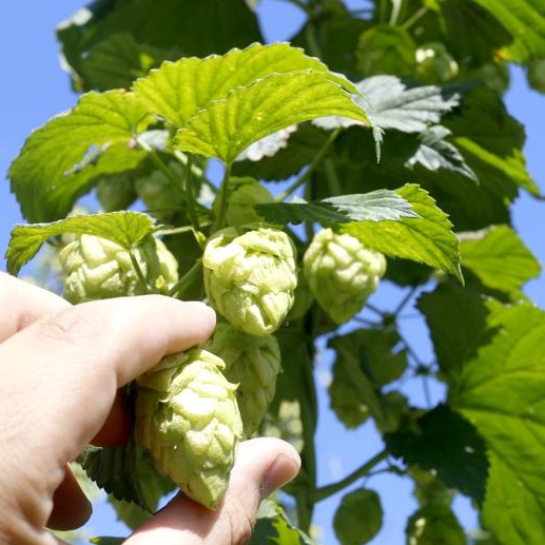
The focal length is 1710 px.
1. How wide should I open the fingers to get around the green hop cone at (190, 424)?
2.7cm
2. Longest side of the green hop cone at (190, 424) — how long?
4.0cm
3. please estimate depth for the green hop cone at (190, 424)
43.7cm
